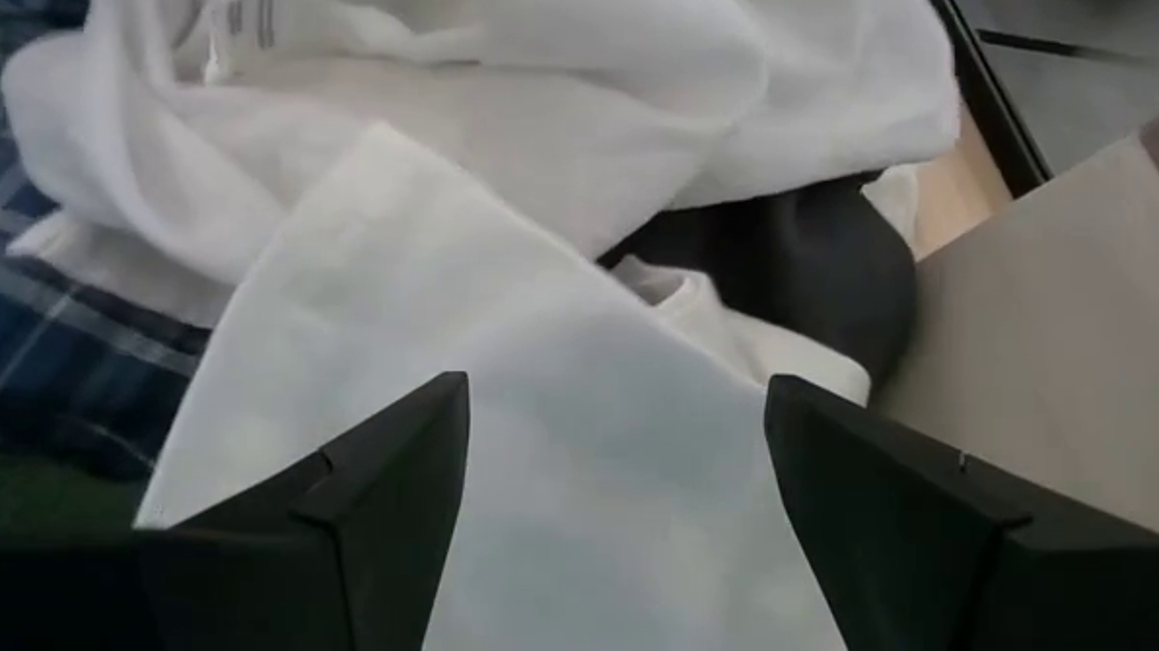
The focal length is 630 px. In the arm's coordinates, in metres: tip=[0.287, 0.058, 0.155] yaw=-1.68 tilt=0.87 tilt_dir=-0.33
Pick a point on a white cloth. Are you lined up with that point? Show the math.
White cloth: at (586, 440)
Going straight down, the gripper lands at: (596, 433)
Error right in the picture ~ -0.002 m
Error up in the picture ~ 0.000 m
Picture right, in the arm's axes = (cos(yaw), sin(yaw)) = (cos(-1.68), sin(-1.68)) = (-0.109, -0.994)
Picture up, in the arm's axes = (-sin(yaw), cos(yaw)) = (0.994, -0.109)
Move = error right * picture right + error up * picture up = -0.002 * (-0.109, -0.994) + 0.000 * (0.994, -0.109) = (0.000, 0.002) m
Goal = tip + move = (0.287, 0.058) + (0.000, 0.002) = (0.287, 0.060) m
Distance to move = sqrt(0.000**2 + 0.002**2) = 0.002 m
Lined up (within 0.02 m)? 0.002 < 0.02, so yes
